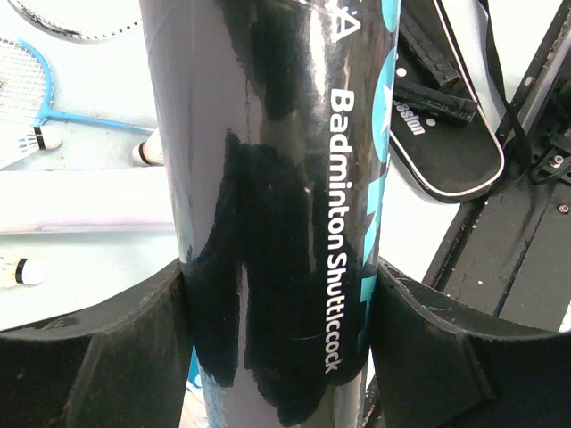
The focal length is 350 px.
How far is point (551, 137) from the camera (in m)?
0.396
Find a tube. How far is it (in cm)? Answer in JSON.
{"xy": [274, 88], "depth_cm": 7.3}
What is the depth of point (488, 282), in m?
0.368
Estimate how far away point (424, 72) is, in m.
0.420
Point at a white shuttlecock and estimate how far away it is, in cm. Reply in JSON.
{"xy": [19, 271], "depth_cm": 34.9}
